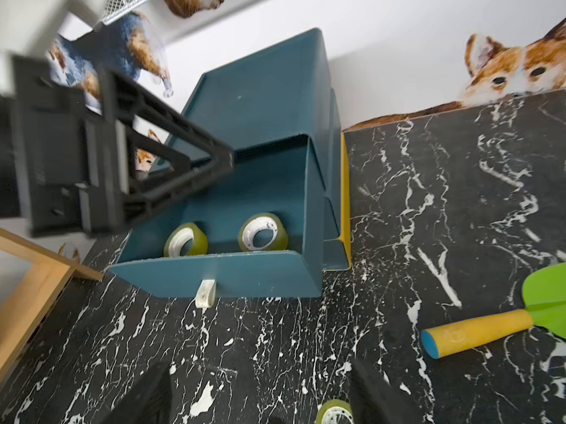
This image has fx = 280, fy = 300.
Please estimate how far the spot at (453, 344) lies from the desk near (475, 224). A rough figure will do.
That's roughly 17 cm.

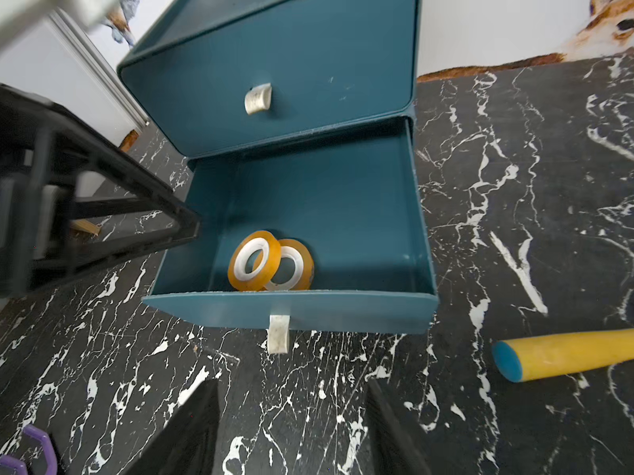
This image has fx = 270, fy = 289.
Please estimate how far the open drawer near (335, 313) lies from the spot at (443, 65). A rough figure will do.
That's roughly 46 cm.

